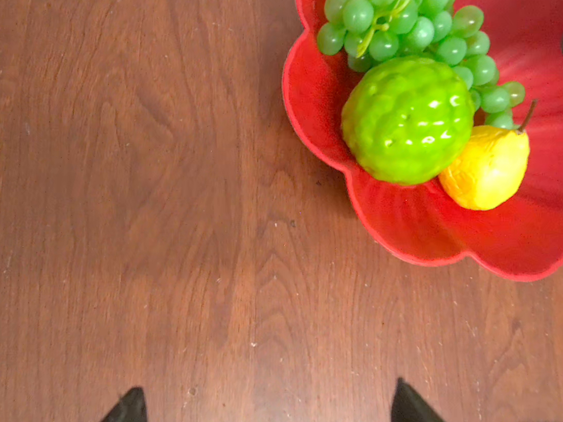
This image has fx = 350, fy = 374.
Which is farther from the gripper's fingertips, the red scalloped fruit bowl at (520, 238) or the bumpy green ball?
the red scalloped fruit bowl
Are the fingertips left or right of the small yellow fruit at (482, 176) from this viewpoint?
left
